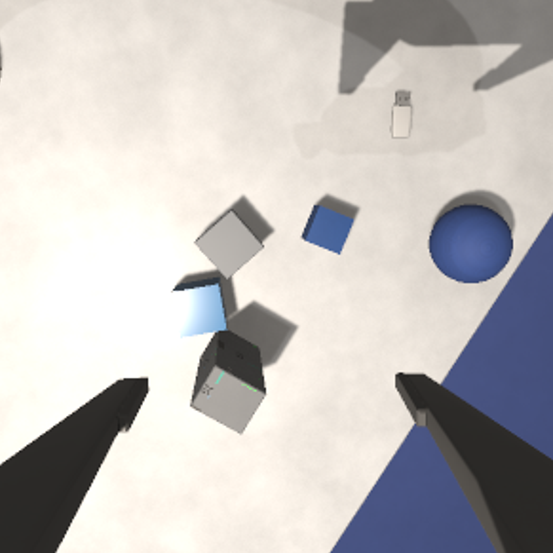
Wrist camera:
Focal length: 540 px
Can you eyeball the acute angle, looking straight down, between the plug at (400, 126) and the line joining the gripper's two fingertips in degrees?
~87 degrees
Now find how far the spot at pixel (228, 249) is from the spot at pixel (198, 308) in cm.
~5.5 centimetres
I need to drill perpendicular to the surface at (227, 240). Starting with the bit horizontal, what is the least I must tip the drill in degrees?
~90 degrees
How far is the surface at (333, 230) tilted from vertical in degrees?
~90 degrees
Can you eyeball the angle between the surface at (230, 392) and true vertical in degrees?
~90 degrees
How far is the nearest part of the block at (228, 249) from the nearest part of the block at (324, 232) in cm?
~3.5 centimetres
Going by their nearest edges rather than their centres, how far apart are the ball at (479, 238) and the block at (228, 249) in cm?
~14.1 centimetres
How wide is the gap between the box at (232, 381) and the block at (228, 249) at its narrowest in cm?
~4.8 centimetres
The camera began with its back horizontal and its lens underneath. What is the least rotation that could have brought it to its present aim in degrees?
~10 degrees
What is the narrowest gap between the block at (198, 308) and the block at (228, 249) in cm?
~0.8 centimetres
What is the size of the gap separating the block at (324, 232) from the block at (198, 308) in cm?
~8.0 centimetres
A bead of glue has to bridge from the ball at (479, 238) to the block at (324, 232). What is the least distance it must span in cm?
~6.8 centimetres
